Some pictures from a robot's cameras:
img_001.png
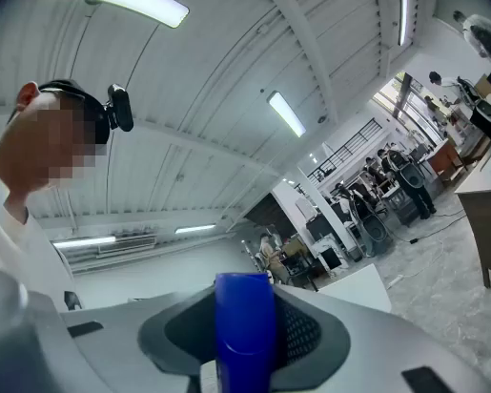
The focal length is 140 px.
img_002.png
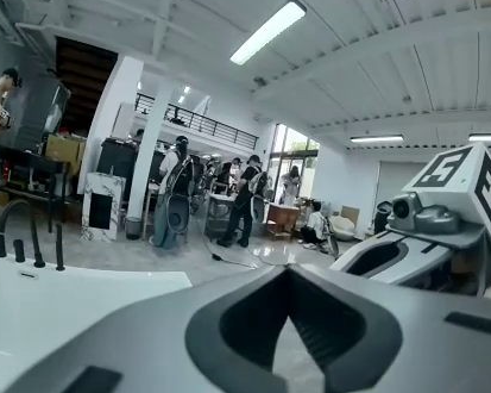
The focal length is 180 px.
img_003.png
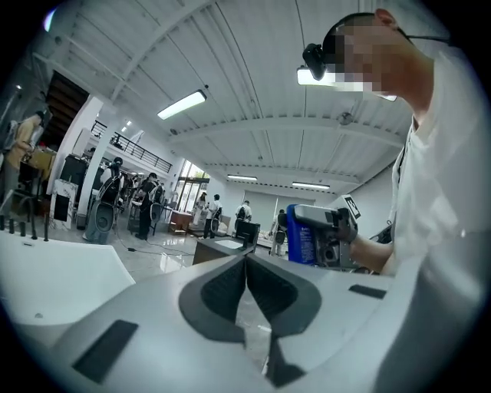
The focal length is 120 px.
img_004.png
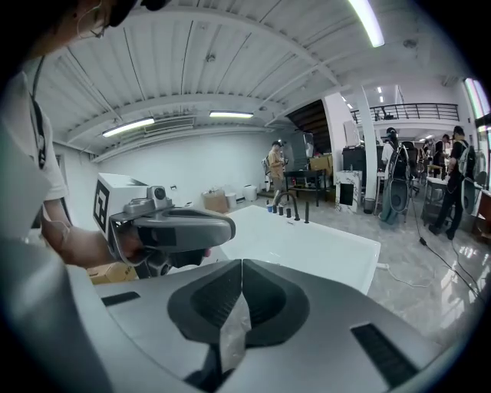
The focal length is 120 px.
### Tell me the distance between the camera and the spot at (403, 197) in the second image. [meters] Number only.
0.12

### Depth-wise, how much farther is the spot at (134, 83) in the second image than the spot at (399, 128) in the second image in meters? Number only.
1.06

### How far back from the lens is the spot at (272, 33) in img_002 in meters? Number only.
1.35

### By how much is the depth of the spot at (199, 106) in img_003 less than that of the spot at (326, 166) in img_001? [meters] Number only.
6.61

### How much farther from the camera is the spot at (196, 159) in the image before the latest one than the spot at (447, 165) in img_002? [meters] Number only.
4.04

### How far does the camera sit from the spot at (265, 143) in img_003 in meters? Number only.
2.56

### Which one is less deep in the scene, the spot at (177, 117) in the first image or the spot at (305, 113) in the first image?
spot at (177, 117) in the first image

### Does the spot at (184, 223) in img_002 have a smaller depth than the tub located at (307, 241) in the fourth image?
nope

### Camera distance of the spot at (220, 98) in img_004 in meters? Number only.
1.97

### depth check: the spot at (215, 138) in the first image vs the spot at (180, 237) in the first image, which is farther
spot at (180, 237) in the first image

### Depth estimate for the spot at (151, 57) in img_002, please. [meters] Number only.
2.28

